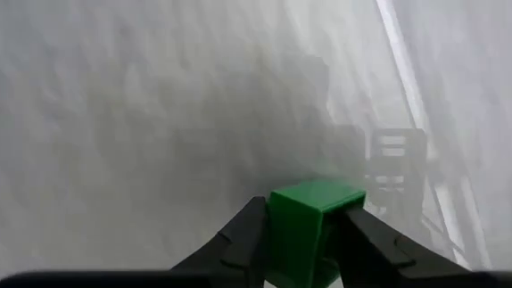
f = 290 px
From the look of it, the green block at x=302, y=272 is 9 centimetres from the camera.
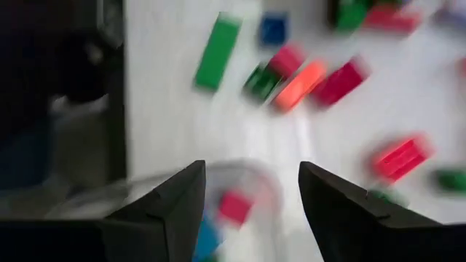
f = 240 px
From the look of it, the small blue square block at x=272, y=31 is 28 centimetres from the camera.
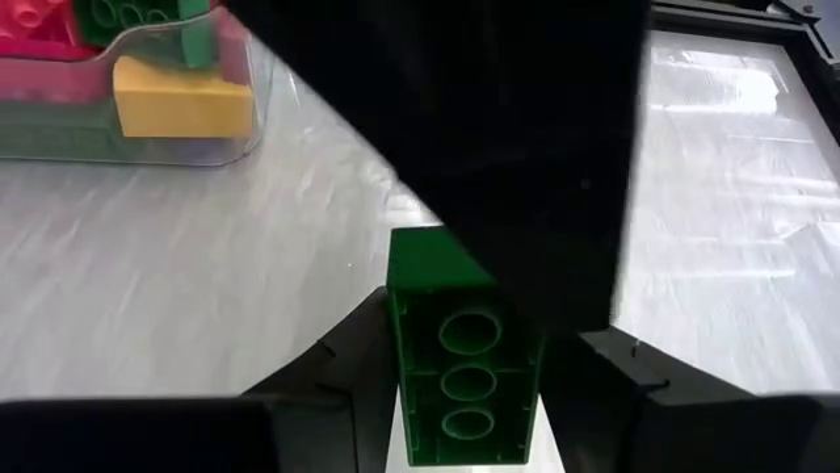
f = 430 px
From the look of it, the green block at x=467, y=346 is 9 centimetres from the camera.
